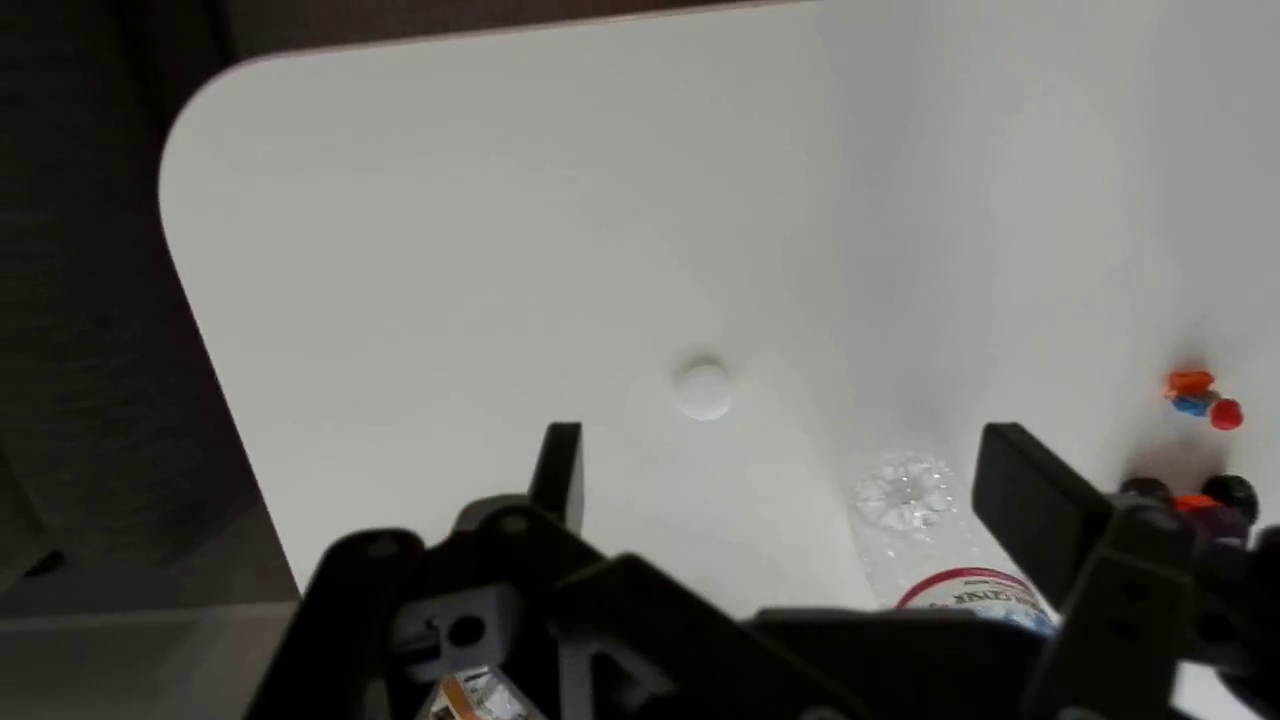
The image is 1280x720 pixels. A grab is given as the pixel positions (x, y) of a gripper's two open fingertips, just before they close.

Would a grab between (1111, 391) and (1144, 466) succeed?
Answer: No

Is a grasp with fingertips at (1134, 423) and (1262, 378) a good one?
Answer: Yes

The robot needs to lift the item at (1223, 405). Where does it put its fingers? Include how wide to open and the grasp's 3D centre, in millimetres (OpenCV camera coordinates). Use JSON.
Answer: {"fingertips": [[1188, 371], [1203, 426]], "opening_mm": 32, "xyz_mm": [257, 16, 343]}

